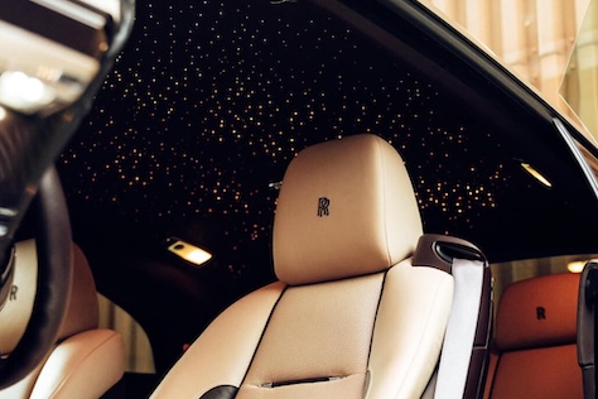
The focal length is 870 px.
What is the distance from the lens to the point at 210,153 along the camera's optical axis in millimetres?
2220

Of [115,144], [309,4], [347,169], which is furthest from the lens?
[115,144]

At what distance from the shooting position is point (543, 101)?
5.55 ft

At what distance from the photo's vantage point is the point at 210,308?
2.85m

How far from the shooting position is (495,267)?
2.70 m

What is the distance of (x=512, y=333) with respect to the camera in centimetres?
252

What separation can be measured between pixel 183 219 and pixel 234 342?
737 millimetres

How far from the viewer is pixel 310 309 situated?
1845 mm

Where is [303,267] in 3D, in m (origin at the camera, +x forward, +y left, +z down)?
(1.88, -0.01, 0.15)

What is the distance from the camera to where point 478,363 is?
63.0 inches

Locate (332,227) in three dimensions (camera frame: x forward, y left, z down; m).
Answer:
(1.82, -0.07, 0.06)

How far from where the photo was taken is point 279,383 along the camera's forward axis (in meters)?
1.79

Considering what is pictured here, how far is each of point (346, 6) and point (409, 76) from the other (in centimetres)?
33

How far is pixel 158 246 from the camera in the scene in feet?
8.87

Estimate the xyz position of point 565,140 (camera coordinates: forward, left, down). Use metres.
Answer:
(1.69, -0.52, -0.11)

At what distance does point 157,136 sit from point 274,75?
1.46ft

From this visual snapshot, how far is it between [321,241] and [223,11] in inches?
20.3

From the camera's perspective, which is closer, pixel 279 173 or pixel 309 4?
pixel 309 4

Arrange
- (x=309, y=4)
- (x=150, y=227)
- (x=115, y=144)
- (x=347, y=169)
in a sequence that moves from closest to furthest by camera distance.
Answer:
(x=309, y=4), (x=347, y=169), (x=115, y=144), (x=150, y=227)

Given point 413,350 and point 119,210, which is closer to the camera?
point 413,350

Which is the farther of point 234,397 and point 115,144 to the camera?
point 115,144

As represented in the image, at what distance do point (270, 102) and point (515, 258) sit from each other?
98 centimetres

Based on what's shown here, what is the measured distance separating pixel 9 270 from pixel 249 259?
195 cm
